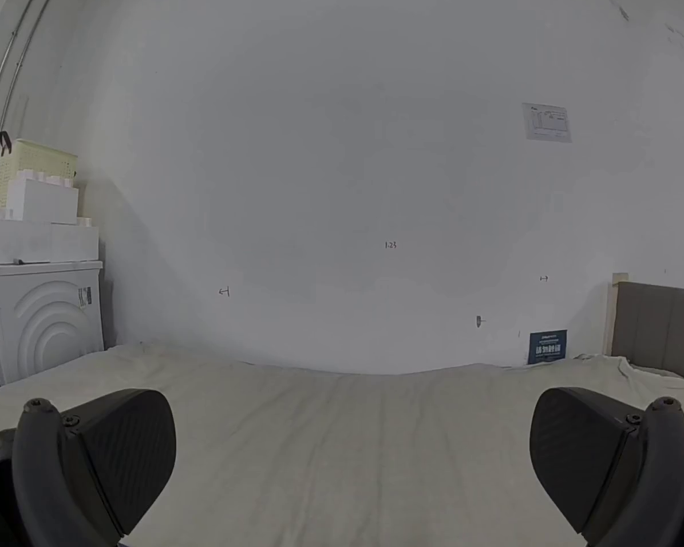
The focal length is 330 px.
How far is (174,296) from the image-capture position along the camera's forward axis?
50.05 inches

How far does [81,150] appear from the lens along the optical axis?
4.269ft

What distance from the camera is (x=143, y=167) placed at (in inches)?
49.48

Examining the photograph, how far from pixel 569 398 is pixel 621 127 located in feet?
5.460

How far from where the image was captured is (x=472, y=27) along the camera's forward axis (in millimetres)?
1050

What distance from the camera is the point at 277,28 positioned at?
45.12 inches

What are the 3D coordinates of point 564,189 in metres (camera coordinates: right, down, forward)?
(0.892, -0.312, 1.067)

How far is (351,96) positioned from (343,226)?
521mm

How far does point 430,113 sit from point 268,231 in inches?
30.55

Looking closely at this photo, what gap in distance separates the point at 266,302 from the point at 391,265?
1.611 ft

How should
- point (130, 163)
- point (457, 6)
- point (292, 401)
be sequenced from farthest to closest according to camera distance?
point (130, 163) > point (457, 6) > point (292, 401)

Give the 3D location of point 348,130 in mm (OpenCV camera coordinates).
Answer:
(22, -540, 1149)

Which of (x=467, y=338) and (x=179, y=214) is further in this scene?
(x=179, y=214)

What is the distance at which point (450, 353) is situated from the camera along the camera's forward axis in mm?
1159

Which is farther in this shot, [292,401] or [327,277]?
[327,277]

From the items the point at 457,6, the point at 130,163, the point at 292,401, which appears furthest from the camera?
the point at 130,163

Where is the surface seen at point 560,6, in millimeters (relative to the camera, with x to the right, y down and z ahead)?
(1083, -1278, 966)

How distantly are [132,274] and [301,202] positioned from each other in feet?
2.825

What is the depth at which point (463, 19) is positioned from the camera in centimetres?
105.0

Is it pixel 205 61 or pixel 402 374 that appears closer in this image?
pixel 402 374

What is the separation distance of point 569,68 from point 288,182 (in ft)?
4.447

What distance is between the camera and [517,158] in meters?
1.082

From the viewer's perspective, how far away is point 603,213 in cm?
104.9
